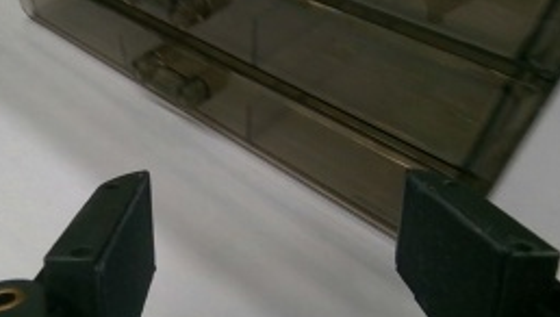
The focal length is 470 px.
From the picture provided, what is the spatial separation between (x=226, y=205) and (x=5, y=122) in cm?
10.2

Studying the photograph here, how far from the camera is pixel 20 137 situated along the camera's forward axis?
18.0 cm

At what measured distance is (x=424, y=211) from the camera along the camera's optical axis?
3.30 inches

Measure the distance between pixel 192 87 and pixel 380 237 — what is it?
8.6cm

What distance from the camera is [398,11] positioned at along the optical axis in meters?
0.12

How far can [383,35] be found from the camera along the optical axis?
121 mm

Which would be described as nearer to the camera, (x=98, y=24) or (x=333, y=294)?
(x=333, y=294)

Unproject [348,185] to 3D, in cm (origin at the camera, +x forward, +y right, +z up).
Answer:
(15.7, 2.2, -0.9)

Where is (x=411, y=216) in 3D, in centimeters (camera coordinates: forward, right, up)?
(8.7, 2.3, -1.0)

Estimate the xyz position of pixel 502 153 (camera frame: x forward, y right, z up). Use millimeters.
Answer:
(118, 53, 1)

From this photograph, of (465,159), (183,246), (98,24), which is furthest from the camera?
(98,24)

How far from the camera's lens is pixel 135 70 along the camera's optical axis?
202mm

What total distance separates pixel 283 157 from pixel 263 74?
32mm

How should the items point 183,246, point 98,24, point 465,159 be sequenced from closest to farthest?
point 465,159, point 183,246, point 98,24

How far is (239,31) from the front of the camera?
151mm

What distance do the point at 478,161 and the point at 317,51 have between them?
0.05 metres

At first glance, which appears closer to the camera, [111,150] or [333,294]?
[333,294]

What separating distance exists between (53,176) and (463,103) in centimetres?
13.8

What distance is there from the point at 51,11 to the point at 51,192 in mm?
105

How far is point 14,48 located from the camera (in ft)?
0.73

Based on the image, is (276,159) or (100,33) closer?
(276,159)

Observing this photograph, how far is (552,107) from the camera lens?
0.696 feet

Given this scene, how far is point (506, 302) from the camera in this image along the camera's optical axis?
69mm
